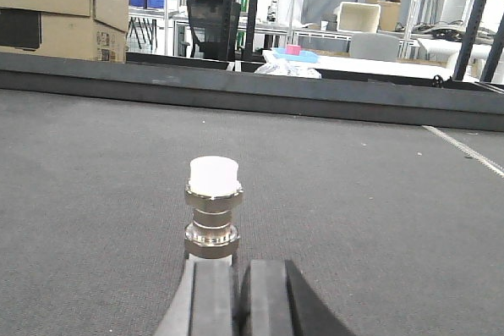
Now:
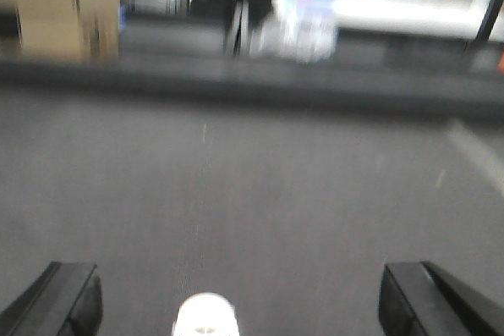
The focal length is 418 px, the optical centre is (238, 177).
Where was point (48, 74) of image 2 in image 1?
[63, 76]
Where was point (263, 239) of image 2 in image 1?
[260, 183]
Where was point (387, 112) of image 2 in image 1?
[369, 115]
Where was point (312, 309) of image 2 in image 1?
[307, 222]
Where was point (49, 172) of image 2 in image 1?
[63, 138]
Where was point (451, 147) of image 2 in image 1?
[427, 139]
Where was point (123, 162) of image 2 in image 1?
[131, 135]
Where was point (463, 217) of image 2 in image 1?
[441, 177]
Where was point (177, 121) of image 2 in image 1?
[179, 115]
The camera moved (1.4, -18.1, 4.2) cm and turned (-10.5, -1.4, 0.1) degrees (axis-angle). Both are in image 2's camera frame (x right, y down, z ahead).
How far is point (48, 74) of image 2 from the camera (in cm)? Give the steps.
In image 1: (63, 76)
Lens distortion: small
Corrected for the turn = (63, 76) rotated by (10.5, 1.4, -0.1) degrees = (64, -8)
Disparity in y = -8 - 74 = -82 px
Pixels from centre = -8 - 177 = -185 px
Depth = (focal length * move down - pixels from centre * move ahead) / disparity = (418 * (-18.1) - (-185) * 4.2) / (-82) = (-7565.8 - (-777)) / (-82) = -6788.8 / (-82) = 82.8 cm
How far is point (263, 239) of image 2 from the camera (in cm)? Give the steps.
In image 1: (260, 183)
Lens distortion: small
Corrected for the turn = (260, 183) rotated by (10.5, 1.4, -0.1) degrees = (271, 106)
Disparity in y = 106 - 239 = -133 px
Pixels from centre = 106 - 177 = -71 px
Depth = (focal length * move down - pixels from centre * move ahead) / disparity = (418 * (-18.1) - (-71) * 4.2) / (-133) = (-7565.8 - (-298.2)) / (-133) = -7267.6 / (-133) = 54.6 cm
